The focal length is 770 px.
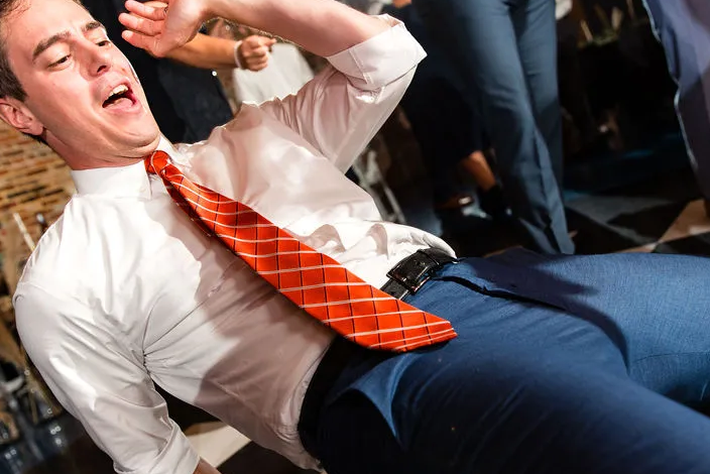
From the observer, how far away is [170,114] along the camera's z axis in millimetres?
1880

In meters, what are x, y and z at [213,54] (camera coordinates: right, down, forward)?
(-0.34, -0.44, 1.87)

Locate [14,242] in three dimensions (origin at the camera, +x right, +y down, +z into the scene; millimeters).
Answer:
(-1063, 18, 2505)

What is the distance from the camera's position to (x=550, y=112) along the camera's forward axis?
1.96 metres

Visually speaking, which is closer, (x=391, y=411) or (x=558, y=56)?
(x=391, y=411)

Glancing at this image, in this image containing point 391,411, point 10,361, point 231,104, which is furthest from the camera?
point 10,361

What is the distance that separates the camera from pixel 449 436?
0.71 m

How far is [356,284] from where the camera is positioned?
34.3 inches

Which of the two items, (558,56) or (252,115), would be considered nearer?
(252,115)

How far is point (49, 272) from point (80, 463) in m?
1.41

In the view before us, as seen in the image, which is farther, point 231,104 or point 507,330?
point 231,104

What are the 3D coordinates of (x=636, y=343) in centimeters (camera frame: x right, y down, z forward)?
(32, 12, 85)

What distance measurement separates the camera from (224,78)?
7.41 feet

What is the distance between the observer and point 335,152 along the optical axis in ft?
3.66

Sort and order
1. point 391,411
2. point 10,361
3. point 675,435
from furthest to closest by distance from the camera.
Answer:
1. point 10,361
2. point 391,411
3. point 675,435

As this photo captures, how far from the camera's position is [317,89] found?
3.65 feet

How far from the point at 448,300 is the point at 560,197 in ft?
3.50

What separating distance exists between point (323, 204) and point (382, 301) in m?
0.21

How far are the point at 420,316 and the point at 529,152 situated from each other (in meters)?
1.09

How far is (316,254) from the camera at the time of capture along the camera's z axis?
0.89 metres

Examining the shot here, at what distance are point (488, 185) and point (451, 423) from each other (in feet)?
6.41

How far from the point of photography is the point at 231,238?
91 centimetres

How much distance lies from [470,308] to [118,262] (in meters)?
0.43
